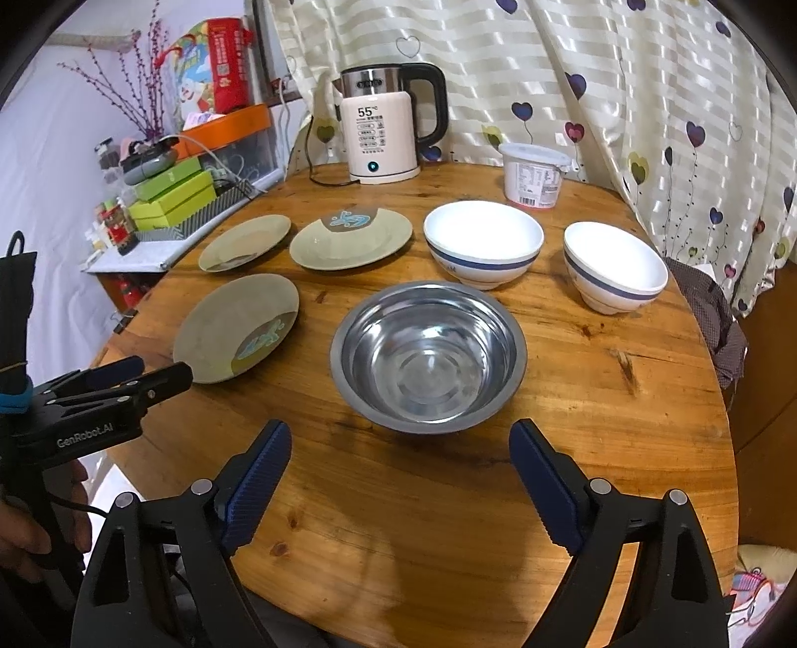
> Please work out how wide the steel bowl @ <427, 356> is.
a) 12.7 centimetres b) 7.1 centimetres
a
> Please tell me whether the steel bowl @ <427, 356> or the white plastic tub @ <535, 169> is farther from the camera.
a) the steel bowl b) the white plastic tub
b
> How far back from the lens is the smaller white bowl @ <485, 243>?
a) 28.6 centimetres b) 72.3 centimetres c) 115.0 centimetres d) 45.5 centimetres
a
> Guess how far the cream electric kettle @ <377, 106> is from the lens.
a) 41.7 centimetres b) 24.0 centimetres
a
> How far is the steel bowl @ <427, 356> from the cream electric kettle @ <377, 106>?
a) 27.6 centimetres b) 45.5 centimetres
b
